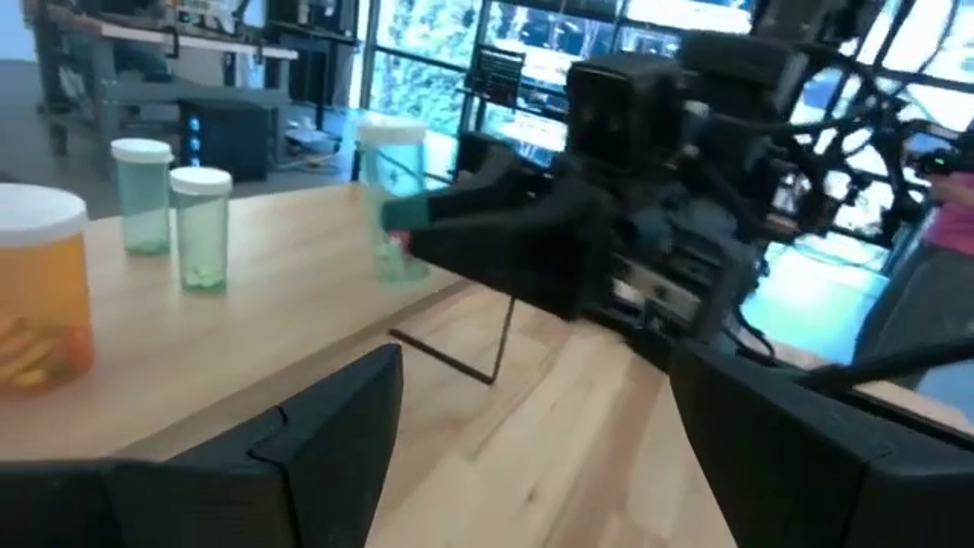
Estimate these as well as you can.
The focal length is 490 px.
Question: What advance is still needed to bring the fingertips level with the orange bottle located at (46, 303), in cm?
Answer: Estimated 5.7 cm.

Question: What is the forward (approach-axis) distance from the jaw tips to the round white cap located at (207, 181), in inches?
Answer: 5.7 in in the pointing direction.

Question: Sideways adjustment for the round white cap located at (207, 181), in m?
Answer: For the round white cap located at (207, 181): 0.150 m to the left.

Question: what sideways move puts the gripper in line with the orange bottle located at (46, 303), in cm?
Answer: Just about 16.3 cm to the left.

